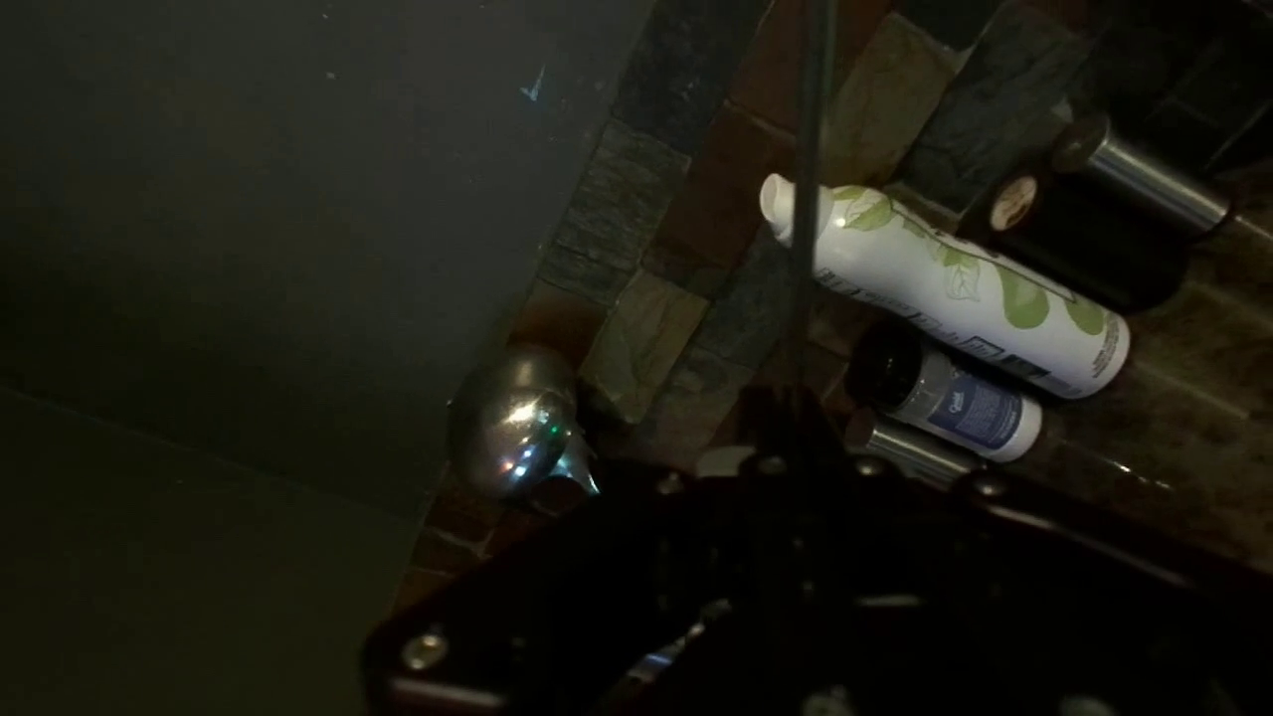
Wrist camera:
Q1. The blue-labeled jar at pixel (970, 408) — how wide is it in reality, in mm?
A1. roughly 41mm

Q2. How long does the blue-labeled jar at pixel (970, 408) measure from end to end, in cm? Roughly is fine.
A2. roughly 11cm

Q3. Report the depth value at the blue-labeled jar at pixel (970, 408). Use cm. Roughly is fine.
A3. roughly 40cm

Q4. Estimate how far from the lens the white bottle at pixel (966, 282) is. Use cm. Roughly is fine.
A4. roughly 35cm

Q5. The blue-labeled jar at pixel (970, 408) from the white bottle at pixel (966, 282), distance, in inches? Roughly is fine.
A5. roughly 3in

